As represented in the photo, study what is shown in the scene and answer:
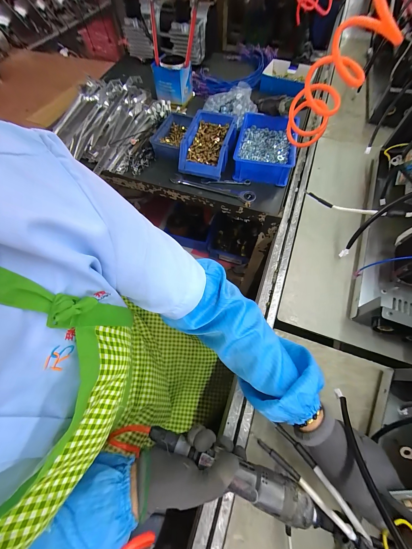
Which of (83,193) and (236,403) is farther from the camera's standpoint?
(236,403)

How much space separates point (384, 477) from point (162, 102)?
92.4 cm

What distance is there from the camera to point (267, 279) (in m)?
0.46

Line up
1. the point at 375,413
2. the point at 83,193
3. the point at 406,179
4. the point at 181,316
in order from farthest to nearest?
the point at 406,179, the point at 375,413, the point at 181,316, the point at 83,193

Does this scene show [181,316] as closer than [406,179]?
Yes

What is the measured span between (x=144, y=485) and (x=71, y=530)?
3.21 inches

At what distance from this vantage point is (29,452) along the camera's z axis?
0.560 feet

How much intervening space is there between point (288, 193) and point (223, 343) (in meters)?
0.45

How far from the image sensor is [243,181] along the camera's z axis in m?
0.56

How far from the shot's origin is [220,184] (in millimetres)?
566

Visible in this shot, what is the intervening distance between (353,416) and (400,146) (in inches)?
20.58

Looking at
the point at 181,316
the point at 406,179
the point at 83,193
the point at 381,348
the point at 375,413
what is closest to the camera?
the point at 83,193

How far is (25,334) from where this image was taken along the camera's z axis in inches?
6.33

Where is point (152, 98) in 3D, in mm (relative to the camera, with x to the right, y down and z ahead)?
(-178, -588, 711)

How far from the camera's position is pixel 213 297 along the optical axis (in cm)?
29.7

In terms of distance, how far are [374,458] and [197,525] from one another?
26.4 cm

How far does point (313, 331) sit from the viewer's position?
1.365ft

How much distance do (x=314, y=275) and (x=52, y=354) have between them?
0.48 m

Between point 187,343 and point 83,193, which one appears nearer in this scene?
point 83,193

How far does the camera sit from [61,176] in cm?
15.7

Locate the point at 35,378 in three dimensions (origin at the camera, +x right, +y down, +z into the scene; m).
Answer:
(-0.137, 0.084, 0.172)

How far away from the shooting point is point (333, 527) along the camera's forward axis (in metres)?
0.25

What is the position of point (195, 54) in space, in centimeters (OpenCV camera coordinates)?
(-4.0, -84.0, 81.5)
